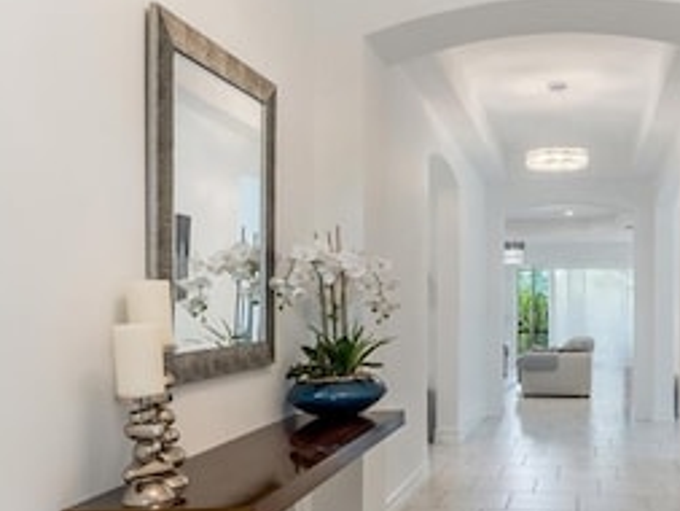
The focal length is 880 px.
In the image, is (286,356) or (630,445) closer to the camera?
(286,356)

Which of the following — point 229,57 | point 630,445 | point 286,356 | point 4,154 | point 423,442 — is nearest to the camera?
point 4,154

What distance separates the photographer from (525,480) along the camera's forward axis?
19.5ft

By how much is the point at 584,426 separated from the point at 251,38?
6.65 m

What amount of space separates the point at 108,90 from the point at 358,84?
1.69 m

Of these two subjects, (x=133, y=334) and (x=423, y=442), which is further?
(x=423, y=442)

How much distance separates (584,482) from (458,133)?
2903 millimetres

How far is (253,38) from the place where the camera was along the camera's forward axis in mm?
3036

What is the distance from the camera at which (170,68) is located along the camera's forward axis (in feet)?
7.73

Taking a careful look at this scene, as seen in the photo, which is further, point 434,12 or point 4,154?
point 434,12

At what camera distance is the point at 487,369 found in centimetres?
962

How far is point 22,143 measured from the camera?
1.81 metres

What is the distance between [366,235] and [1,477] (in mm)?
2156

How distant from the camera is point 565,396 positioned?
11.2m

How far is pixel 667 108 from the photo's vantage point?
609 cm

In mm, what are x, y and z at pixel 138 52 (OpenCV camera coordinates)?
(-494, -504, 2264)

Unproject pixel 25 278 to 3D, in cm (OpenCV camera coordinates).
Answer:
(-62, 5, 181)

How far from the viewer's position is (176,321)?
2.37 metres

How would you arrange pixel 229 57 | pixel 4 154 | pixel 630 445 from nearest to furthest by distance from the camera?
pixel 4 154
pixel 229 57
pixel 630 445

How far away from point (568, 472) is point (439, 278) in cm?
205

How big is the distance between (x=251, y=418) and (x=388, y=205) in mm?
1716

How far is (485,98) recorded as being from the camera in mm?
6544

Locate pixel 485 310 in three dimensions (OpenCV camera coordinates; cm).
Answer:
(161, 61, 949)
